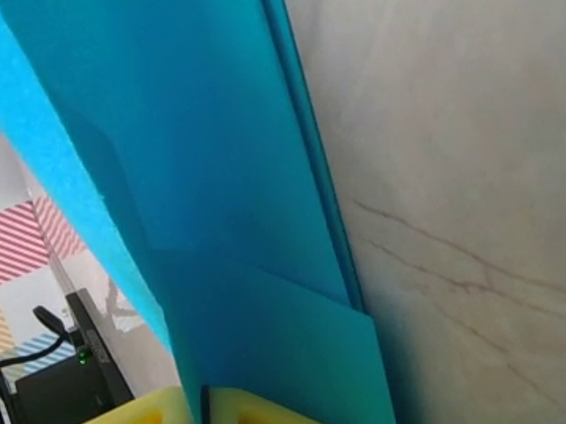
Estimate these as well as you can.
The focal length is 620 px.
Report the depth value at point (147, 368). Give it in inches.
Looking through the camera, point (147, 368) is about 10.7 inches away.
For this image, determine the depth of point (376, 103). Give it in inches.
From the viewpoint of this photo, point (376, 103) is 2.3 inches away.
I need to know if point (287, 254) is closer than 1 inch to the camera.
no
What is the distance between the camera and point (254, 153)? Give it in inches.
The camera sees point (254, 153) at a depth of 2.6 inches.
